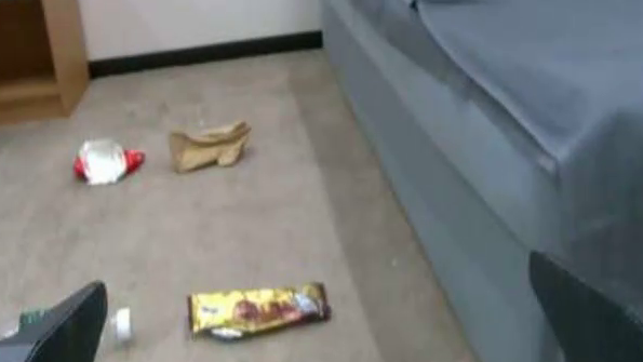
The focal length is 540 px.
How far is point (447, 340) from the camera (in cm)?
71.0
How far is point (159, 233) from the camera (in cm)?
99.8
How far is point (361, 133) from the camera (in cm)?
127.4
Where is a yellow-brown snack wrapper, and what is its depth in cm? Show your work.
Pixel: (232, 316)
Edge pixels: (190, 319), (328, 306)
Size in the image = √((328 - 190)² + (319 - 306)²) = 139 px
Physical size ≈ 20.0 cm
Distance from the camera = focal length · physical size / size in the image = 540 · 20.0 / 139 = 77.7 cm
